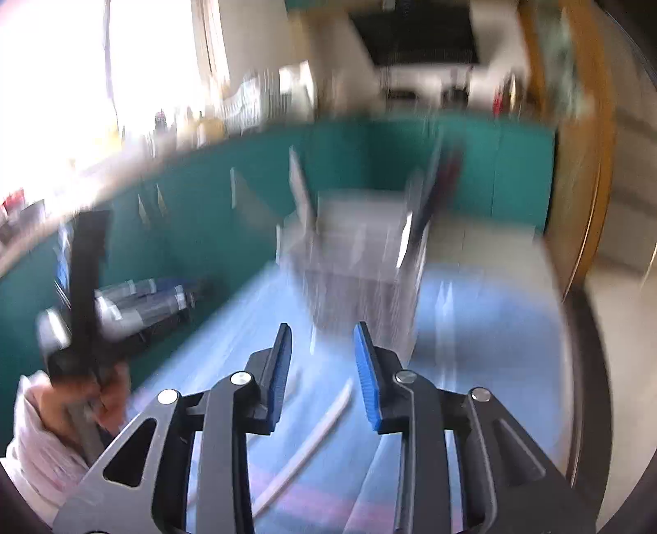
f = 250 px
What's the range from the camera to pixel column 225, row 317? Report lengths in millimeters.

roughly 399 millimeters

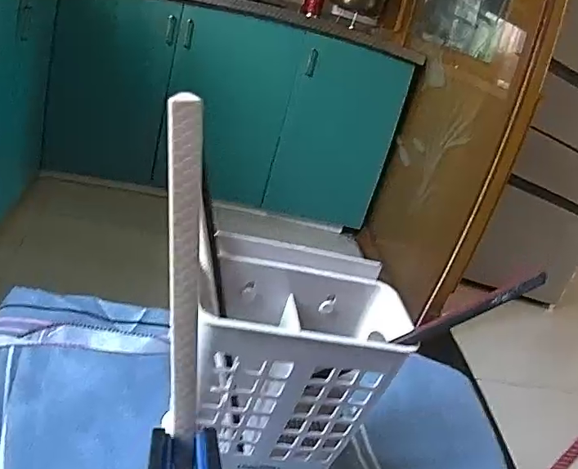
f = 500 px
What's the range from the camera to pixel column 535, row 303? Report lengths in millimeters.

roughly 2194 millimeters

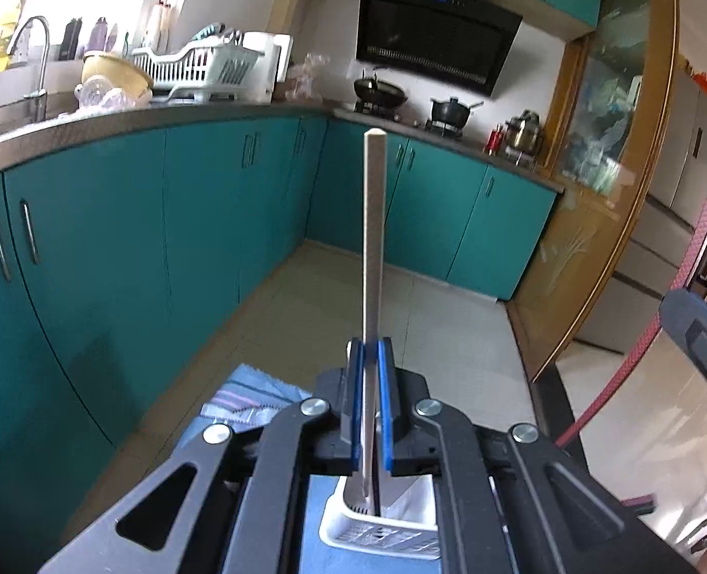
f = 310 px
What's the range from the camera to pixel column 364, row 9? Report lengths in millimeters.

roughly 1253 millimeters

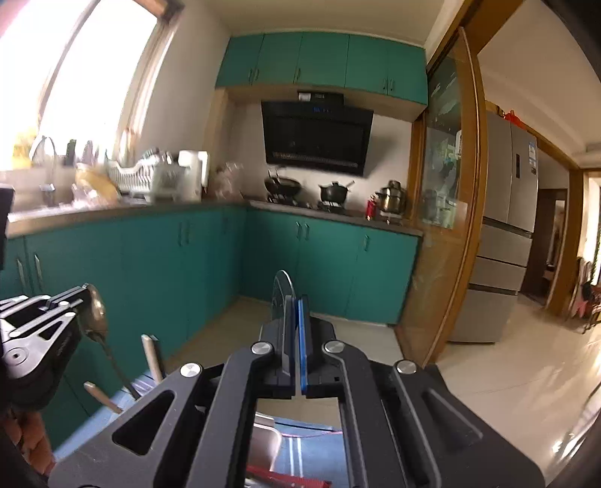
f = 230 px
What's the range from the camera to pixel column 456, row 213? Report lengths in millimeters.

roughly 1001 millimeters

